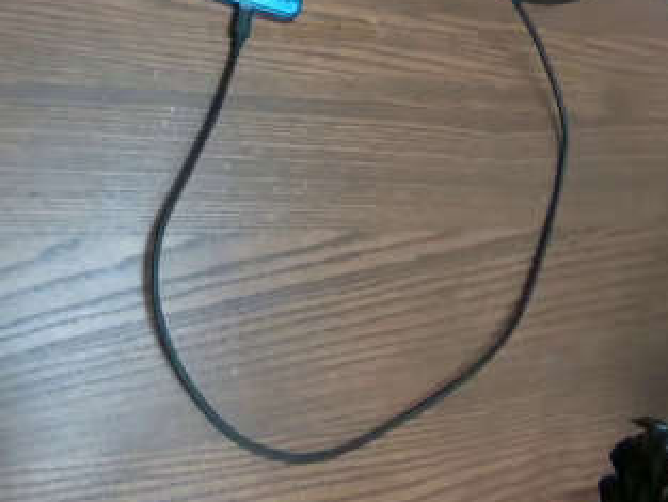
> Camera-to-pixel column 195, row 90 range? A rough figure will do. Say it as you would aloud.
Forty-two centimetres
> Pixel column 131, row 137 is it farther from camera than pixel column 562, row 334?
No
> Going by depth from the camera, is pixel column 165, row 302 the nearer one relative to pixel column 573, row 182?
Yes
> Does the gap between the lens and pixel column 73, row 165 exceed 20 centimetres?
Yes
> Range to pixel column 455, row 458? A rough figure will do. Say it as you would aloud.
Forty-six centimetres
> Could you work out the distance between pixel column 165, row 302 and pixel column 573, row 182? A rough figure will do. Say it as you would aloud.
Thirty-three centimetres
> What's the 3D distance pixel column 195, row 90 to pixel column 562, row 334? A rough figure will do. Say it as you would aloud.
Thirty-one centimetres
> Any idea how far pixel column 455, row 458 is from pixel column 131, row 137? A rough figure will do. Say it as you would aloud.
Twenty-nine centimetres
